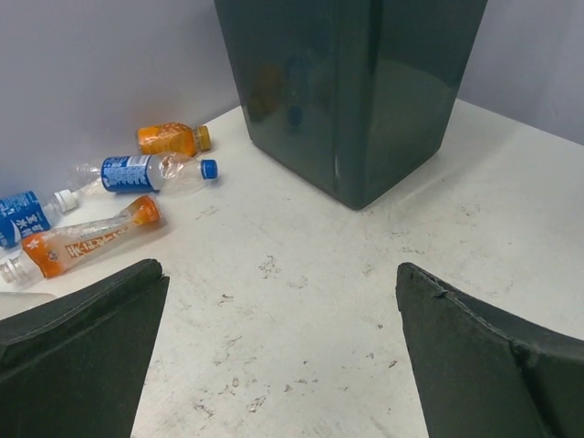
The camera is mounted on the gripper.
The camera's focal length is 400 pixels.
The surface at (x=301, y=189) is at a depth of 61.1 centimeters.
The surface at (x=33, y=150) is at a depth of 57.1 centimeters.
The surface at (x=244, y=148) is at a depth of 69.4 centimeters.
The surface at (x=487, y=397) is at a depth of 7.7 centimeters.
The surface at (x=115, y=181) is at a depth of 59.8 centimeters.
